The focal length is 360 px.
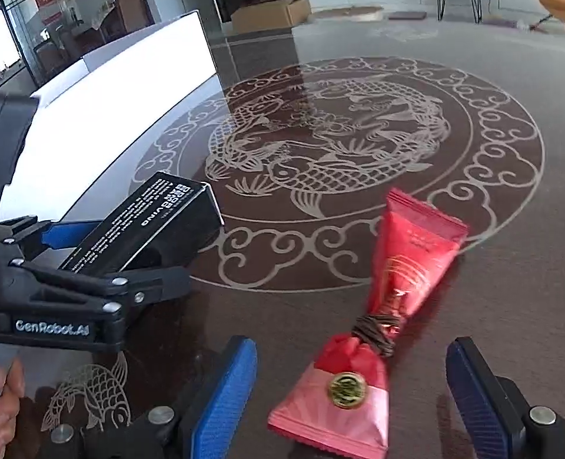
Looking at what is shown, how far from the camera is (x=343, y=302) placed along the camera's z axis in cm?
16.4

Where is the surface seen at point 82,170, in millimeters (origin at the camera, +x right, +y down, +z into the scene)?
(-209, -61, 330)

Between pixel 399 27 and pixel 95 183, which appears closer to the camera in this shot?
pixel 95 183

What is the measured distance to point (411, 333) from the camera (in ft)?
0.467

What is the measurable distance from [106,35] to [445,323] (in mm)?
4666

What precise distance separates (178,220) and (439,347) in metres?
0.147

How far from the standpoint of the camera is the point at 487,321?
13.4 cm

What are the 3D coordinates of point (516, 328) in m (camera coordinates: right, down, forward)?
(0.098, 0.042, 0.127)

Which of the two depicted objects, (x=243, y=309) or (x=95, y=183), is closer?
(x=243, y=309)

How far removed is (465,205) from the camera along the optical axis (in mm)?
184

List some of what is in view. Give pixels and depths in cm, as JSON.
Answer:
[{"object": "red tied snack packet", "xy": [372, 346], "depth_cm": 11.6}]

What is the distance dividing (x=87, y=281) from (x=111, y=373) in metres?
0.063

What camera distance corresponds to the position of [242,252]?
20.6cm

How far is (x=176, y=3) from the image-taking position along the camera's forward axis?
3.805m

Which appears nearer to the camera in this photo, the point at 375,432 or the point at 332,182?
the point at 375,432

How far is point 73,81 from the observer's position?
0.524 m

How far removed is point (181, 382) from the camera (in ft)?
0.517

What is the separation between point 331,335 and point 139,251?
106mm
